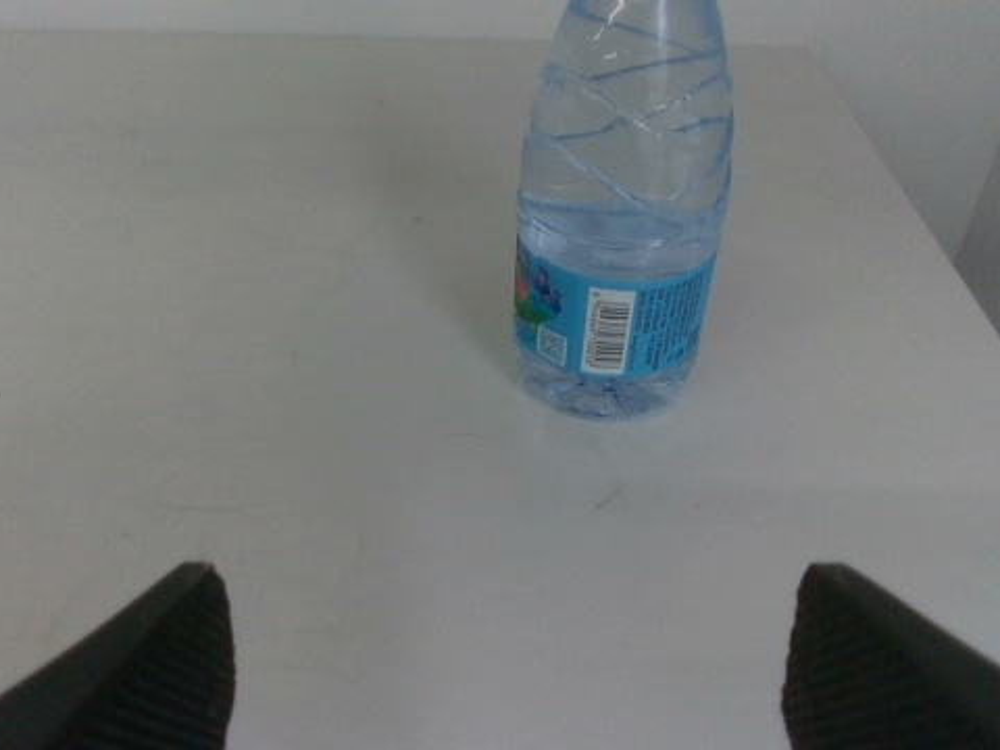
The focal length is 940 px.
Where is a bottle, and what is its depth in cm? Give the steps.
Pixel: (626, 146)
Opposite edges: (517, 201), (723, 213)
Apparent span = sqrt((723 - 517)^2 + (213 - 201)^2) = 206 px
Actual span: about 6.0 cm
Distance = focal length * actual span / apparent span = 940 * 6.0 / 206 = 27.4 cm
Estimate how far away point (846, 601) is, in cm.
10.3
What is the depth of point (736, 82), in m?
0.540
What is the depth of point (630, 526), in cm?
28.5
